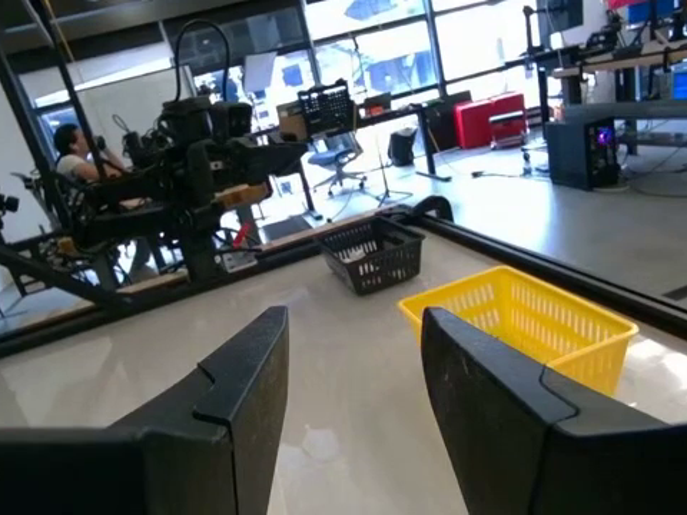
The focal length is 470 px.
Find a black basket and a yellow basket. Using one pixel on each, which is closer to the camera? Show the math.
Black basket: pixel (374, 236), depth ~ 76.8 cm
Yellow basket: pixel (548, 324), depth ~ 38.4 cm
Depths: 38.4 < 76.8
Closer: yellow basket
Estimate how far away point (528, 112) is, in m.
3.959
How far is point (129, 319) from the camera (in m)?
0.753
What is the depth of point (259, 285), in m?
0.737
